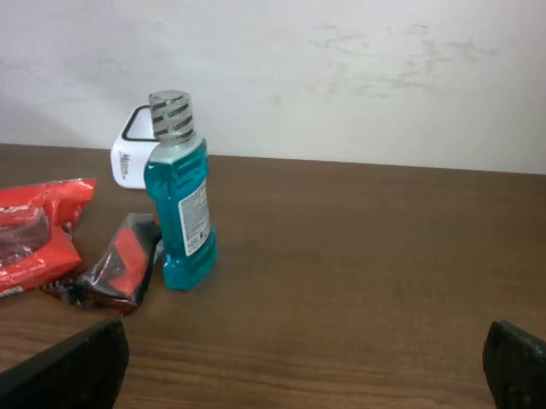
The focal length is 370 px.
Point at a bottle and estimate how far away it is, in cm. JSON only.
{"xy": [176, 168], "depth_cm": 28.7}
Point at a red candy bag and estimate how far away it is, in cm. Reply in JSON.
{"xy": [27, 255], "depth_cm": 32.4}
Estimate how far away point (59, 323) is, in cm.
31.0
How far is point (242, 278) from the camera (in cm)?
36.6
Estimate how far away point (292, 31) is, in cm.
53.5
